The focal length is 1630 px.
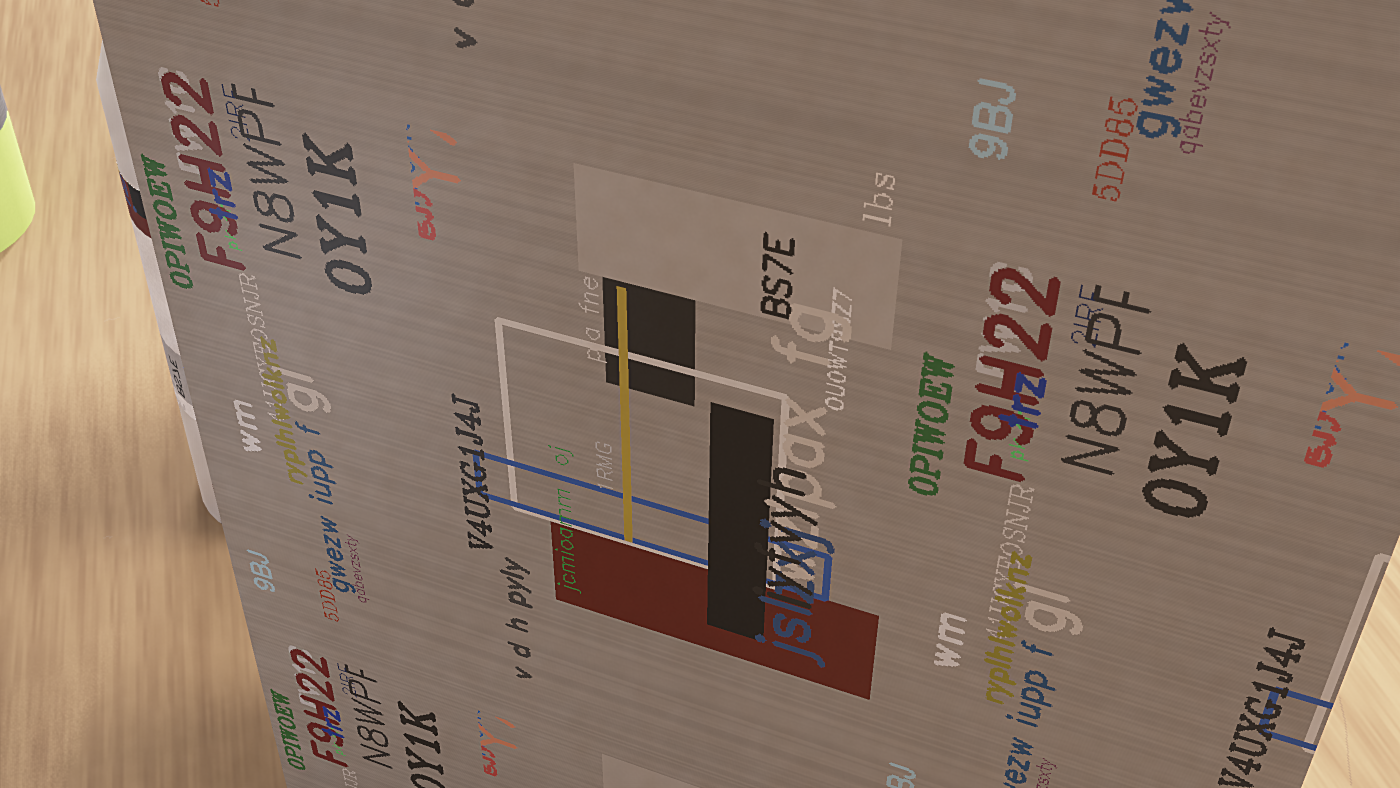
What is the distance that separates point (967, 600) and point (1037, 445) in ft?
0.116

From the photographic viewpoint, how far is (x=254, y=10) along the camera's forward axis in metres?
0.244

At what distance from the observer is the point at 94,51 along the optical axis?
70.4 centimetres

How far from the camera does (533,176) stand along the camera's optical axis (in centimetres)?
24.2

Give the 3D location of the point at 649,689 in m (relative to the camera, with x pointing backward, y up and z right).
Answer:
(-0.305, -0.055, -0.009)

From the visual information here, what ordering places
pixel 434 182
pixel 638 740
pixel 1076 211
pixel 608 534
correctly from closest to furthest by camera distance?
pixel 1076 211 → pixel 434 182 → pixel 608 534 → pixel 638 740

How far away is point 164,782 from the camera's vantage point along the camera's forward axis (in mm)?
409

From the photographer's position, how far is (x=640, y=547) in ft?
0.927

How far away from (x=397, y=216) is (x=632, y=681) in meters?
0.101

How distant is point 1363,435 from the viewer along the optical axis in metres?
0.213

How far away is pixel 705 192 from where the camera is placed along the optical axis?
9.11 inches

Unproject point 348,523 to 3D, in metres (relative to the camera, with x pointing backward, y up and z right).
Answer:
(-0.312, -0.025, -0.067)

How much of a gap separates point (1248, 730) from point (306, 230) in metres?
0.169

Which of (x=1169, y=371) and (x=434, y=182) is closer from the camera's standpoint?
(x=1169, y=371)

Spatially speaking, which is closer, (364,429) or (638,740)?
(364,429)

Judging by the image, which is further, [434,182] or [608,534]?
[608,534]

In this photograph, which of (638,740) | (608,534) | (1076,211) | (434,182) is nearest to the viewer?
(1076,211)

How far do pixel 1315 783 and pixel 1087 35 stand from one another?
28.0 cm

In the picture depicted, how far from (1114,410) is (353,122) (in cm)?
12.1

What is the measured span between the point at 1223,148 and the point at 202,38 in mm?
152

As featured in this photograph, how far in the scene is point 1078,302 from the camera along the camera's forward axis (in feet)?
0.715

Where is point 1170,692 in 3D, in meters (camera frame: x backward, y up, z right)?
(-0.254, -0.046, 0.073)

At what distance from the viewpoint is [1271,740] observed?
25.1 centimetres
